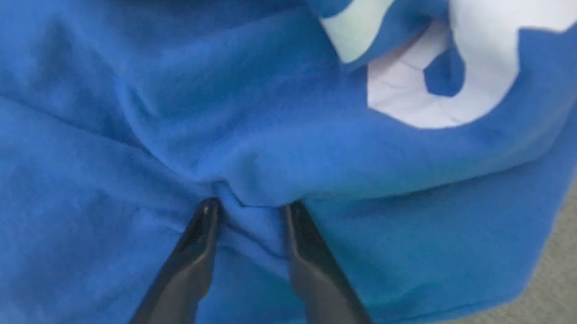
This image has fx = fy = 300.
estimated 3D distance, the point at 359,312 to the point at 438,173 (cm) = 3.8
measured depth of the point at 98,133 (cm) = 7.5
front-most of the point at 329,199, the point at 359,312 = point at 359,312
